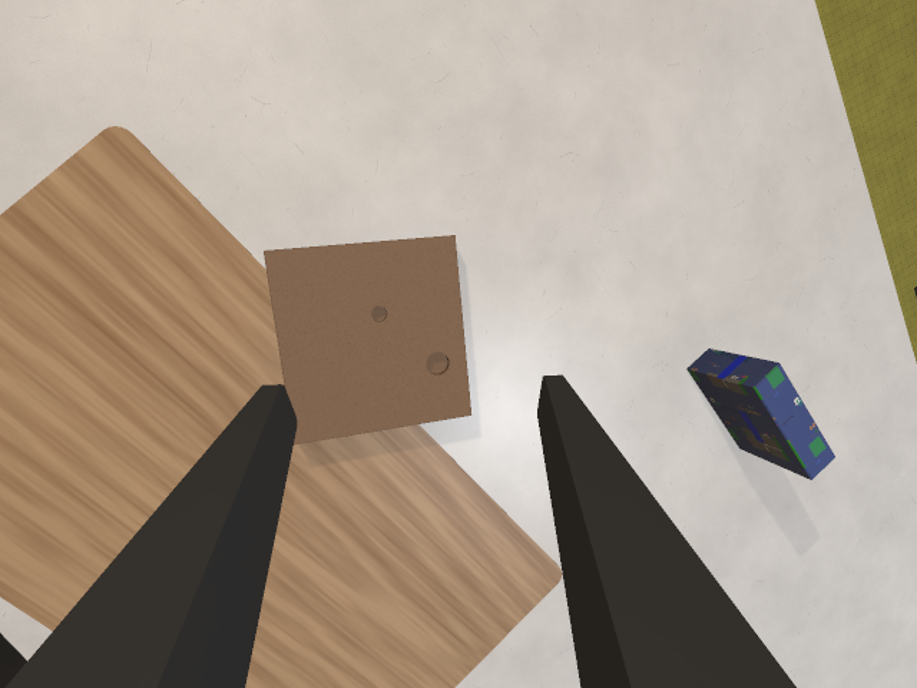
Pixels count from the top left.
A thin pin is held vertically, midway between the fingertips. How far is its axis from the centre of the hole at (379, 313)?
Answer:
12 mm
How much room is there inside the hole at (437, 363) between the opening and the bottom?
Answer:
5 mm
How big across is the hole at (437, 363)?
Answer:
14 mm
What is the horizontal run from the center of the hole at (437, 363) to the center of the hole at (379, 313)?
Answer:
44 mm
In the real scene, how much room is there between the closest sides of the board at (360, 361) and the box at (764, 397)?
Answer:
158 mm
